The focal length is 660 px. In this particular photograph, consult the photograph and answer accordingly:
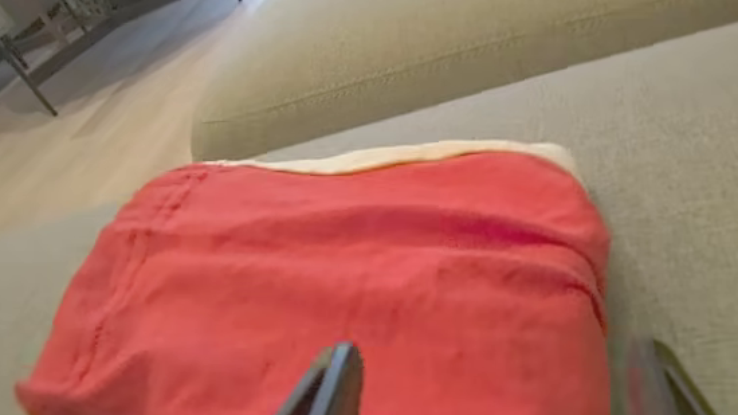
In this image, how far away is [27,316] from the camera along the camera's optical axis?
0.37 m

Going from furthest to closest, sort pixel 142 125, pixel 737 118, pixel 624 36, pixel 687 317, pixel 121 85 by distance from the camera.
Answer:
pixel 121 85 → pixel 142 125 → pixel 624 36 → pixel 737 118 → pixel 687 317

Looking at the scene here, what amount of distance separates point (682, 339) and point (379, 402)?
0.317ft

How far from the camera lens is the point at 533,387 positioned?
13.9cm

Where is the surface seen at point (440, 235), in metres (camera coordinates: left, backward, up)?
(-0.020, -0.189, -0.008)

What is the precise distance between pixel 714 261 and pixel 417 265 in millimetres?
102

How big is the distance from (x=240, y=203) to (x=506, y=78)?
1.224ft

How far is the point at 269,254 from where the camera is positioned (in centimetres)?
19.6

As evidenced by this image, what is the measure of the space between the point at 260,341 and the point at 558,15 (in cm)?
44.5

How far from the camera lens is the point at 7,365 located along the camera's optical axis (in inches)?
13.40

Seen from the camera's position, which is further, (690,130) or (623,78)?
(623,78)

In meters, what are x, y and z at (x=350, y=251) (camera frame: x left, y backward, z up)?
(0.005, -0.190, -0.013)

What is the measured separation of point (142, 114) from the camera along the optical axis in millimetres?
1910

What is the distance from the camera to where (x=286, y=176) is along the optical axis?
238 mm

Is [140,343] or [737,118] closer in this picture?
[140,343]

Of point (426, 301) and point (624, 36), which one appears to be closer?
point (426, 301)

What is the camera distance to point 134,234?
0.22 meters

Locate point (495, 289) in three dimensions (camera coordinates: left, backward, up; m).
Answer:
(-0.031, -0.161, -0.020)

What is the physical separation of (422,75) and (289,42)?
153 mm

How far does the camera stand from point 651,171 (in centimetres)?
24.9

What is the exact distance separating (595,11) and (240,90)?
327 mm

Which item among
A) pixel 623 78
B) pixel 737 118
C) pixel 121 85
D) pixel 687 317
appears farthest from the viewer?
pixel 121 85

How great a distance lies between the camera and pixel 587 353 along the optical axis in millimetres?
148
